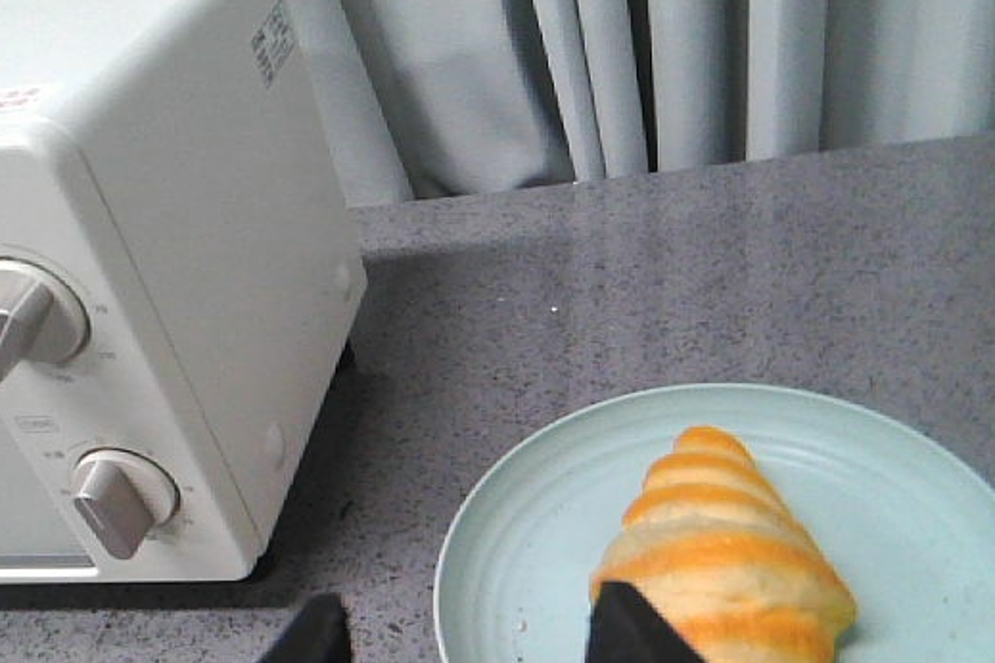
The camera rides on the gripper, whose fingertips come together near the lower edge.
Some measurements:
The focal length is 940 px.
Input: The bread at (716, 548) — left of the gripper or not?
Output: No.
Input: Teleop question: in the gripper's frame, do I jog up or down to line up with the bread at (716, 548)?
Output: Down.
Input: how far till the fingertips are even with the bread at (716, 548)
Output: 0.16m.
